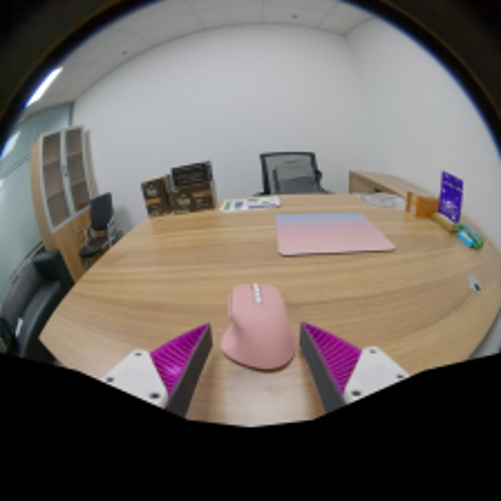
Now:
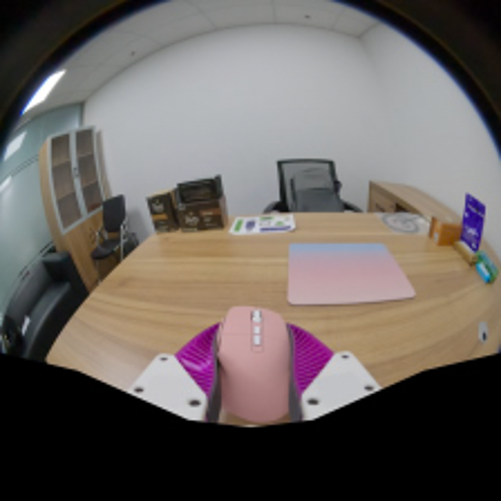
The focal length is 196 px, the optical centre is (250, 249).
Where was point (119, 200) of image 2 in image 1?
[106, 197]
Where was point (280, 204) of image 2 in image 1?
[264, 193]
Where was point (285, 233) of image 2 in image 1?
[271, 209]
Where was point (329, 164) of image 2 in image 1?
[310, 156]
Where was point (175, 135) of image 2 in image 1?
[161, 132]
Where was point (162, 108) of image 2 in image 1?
[149, 107]
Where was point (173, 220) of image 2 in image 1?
[166, 204]
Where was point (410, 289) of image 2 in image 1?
[390, 244]
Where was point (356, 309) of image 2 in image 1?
[341, 257]
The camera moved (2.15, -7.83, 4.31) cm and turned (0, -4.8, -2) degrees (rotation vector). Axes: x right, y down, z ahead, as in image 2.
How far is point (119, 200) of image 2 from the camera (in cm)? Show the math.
In image 1: (106, 197)
Lens distortion: too large to triangulate
Depth by eye ~ 171.3 cm
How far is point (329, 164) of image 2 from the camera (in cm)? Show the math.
In image 1: (310, 156)
Lens distortion: too large to triangulate
Depth by eye ~ 124.1 cm
